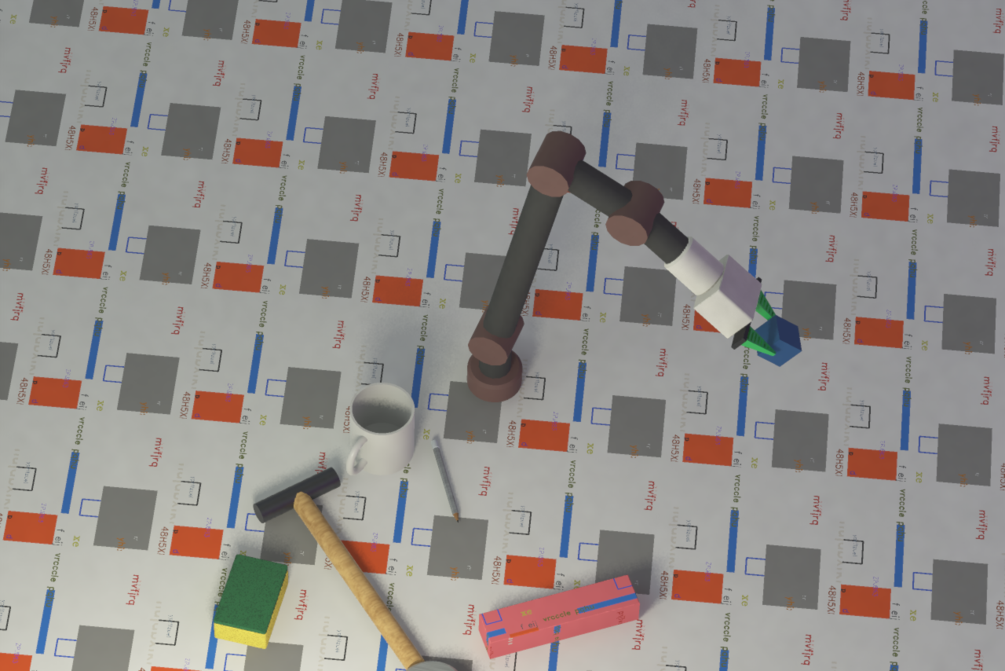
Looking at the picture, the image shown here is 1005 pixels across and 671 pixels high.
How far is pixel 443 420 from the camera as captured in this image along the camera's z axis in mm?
5723

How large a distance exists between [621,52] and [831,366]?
57.9 cm

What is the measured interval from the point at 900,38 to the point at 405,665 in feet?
3.97

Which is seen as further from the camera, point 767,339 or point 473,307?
point 473,307

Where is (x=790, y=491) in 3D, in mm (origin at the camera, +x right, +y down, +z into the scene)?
(360, 195, 5671)

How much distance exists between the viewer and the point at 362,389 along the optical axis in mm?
5643

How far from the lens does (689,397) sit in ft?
18.88

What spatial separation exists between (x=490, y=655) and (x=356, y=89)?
912 mm

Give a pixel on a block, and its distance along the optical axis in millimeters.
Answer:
(780, 339), 5433 millimeters

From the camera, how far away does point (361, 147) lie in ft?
19.63

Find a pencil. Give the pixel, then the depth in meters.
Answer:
(445, 479), 5.660 meters

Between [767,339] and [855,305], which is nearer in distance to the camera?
[767,339]

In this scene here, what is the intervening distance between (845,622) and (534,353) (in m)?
0.55

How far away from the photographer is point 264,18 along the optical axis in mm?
6112

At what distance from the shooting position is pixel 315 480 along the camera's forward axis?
5.63 m

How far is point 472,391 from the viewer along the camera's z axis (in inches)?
226.08

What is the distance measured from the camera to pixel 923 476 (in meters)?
5.69

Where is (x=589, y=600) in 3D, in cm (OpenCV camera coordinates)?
(10.6, 32.3, 552.2)
